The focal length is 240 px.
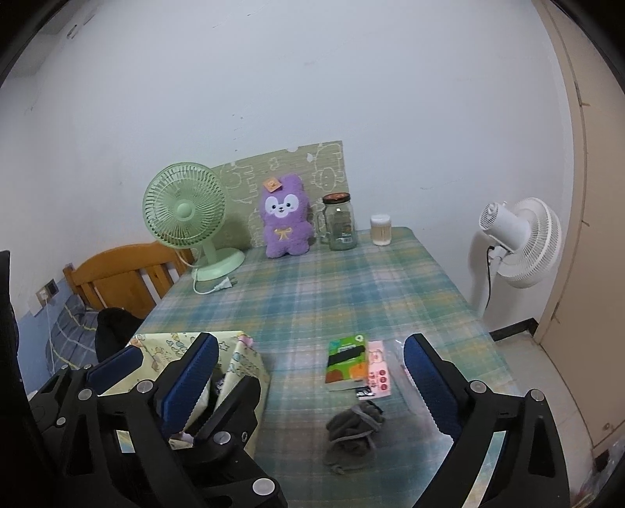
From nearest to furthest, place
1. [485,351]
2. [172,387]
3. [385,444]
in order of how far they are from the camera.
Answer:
[172,387] → [385,444] → [485,351]

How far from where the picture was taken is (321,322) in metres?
0.401

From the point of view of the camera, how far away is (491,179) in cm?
59.8

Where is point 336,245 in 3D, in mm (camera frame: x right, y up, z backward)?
(67, 61, -626)

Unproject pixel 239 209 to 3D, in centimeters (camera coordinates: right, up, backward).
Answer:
(-21.8, 18.5, -70.4)

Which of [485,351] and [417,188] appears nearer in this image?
[485,351]

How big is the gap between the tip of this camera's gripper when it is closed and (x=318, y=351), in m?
0.234

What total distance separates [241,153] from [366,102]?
1.262 feet

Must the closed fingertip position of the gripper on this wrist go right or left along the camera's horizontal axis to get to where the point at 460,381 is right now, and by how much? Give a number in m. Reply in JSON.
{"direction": "right", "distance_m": 0.053}

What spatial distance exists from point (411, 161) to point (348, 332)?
532 mm

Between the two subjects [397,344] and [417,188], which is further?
[417,188]

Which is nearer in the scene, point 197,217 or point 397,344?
point 397,344

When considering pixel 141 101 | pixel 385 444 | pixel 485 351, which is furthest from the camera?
pixel 141 101

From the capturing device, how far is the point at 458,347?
0.286m

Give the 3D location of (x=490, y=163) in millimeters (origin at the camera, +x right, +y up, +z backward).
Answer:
(593, 351, -574)

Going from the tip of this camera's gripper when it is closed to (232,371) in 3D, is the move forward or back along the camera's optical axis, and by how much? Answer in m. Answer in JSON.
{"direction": "forward", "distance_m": 0.086}

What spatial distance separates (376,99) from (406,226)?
0.398m

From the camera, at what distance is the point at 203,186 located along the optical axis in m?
0.498

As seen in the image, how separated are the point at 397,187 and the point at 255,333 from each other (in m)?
0.556

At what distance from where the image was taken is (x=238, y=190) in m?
0.673

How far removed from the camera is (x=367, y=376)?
0.263 m

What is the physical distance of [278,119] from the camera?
0.571m

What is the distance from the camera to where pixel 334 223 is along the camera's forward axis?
1.948 ft

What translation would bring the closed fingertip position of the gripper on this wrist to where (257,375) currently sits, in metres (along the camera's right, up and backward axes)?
(-0.065, -0.091, -0.136)

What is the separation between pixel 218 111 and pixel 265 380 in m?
0.690

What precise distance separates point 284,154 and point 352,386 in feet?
1.964

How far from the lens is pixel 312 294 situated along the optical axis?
0.478 metres
